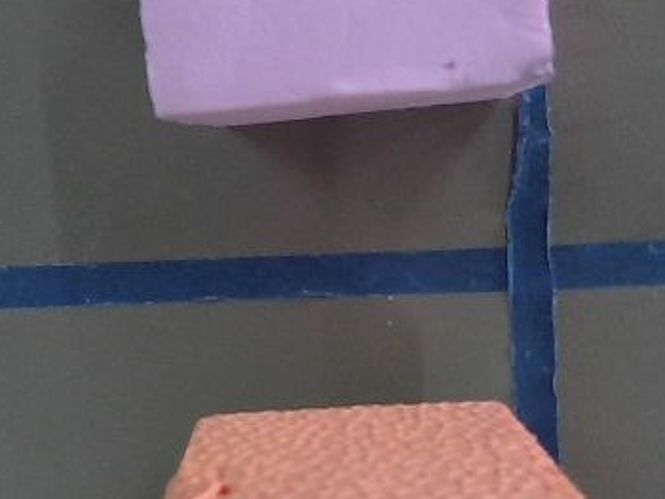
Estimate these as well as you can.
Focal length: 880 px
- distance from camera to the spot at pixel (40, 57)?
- about 19.5 centimetres
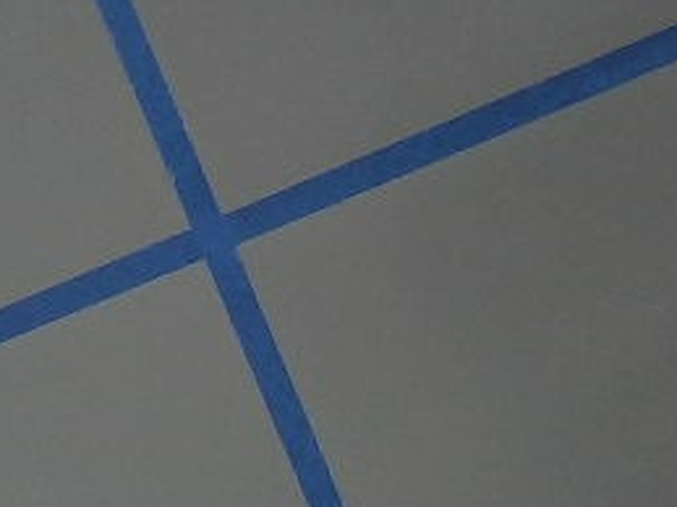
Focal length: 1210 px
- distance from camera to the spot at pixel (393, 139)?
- about 36.0 centimetres
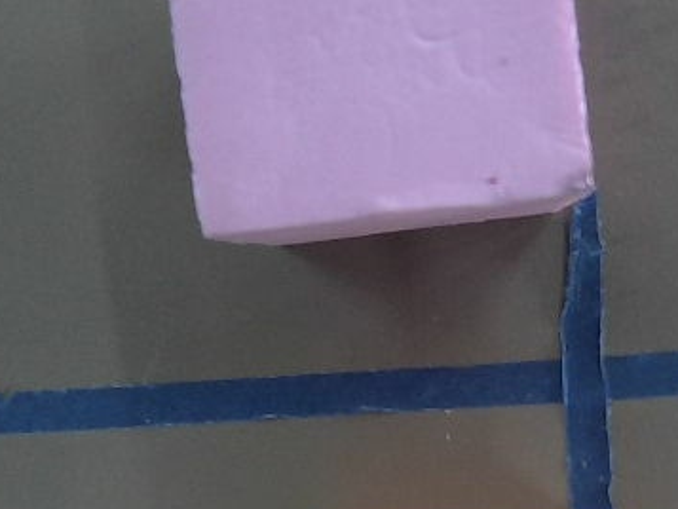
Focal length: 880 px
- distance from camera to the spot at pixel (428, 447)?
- about 19.5 centimetres
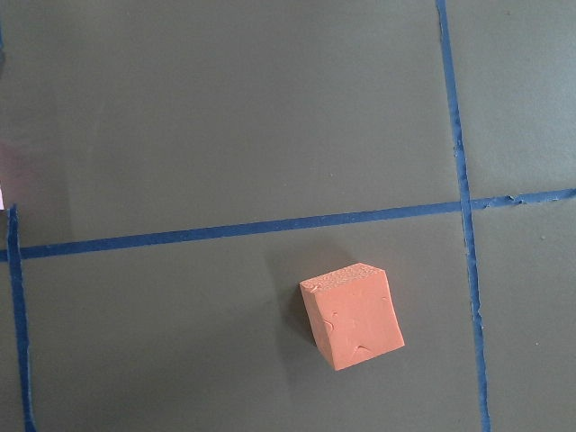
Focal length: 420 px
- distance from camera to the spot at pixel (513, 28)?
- about 41.2 centimetres
